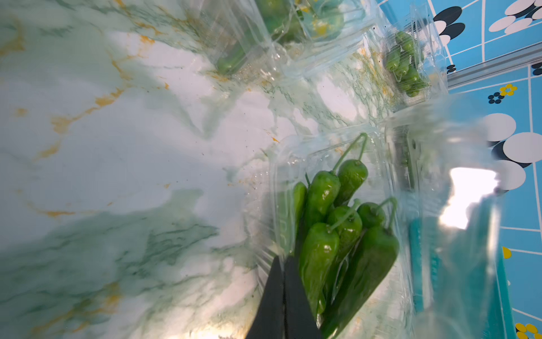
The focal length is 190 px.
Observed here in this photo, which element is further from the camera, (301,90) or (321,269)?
(301,90)

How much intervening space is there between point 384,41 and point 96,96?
46.2 cm

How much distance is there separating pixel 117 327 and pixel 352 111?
11.06 inches

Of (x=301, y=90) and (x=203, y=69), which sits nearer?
(x=203, y=69)

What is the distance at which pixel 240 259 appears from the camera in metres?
0.133

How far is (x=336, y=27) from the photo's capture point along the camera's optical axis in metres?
0.149

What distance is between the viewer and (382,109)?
0.337 meters

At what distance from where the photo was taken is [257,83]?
159mm

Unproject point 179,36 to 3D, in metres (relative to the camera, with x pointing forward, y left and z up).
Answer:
(0.122, 0.065, 0.074)

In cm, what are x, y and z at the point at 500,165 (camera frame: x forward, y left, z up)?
(55.4, -64.4, -1.9)

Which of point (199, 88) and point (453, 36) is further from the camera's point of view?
point (453, 36)

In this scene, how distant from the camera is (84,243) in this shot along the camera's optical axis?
0.085 meters

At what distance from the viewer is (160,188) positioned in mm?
106

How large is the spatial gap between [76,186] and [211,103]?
0.080 meters

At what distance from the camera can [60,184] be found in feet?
0.270

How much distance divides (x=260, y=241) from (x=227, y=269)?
0.029 metres

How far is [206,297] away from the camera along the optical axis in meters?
0.115
